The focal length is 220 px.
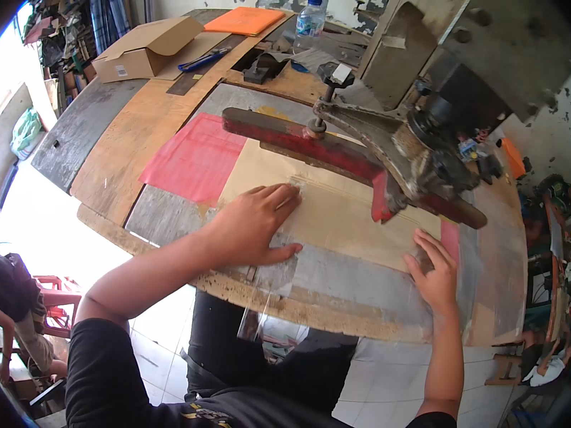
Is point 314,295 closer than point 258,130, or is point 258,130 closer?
point 258,130

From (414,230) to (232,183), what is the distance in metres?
0.358

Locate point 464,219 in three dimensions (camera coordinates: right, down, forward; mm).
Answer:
(319, 11, 295)

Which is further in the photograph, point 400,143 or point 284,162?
point 284,162

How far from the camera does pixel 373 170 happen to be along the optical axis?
280 millimetres

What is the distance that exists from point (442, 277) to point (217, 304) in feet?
1.518

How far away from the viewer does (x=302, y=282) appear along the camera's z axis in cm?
32.5

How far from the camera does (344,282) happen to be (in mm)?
335

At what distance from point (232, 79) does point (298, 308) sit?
20.71 inches

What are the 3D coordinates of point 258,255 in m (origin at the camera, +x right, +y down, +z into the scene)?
(-0.038, 0.057, 0.296)

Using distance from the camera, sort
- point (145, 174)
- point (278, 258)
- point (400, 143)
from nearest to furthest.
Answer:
point (400, 143), point (278, 258), point (145, 174)

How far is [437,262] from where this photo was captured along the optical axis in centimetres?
31.1

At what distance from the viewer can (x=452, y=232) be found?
1.320 feet

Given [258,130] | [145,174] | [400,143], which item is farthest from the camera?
[145,174]

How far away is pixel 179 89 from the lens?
1.419ft

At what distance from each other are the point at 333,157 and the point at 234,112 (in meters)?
0.147

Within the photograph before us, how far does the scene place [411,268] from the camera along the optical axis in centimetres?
34.6

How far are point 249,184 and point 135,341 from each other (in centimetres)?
126.9

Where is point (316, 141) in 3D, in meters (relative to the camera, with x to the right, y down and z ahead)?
(0.039, -0.092, 0.267)

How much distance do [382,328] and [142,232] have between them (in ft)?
1.440

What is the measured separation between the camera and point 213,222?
280 mm

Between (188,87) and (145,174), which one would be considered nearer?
(145,174)

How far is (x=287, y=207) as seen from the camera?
32.6 centimetres
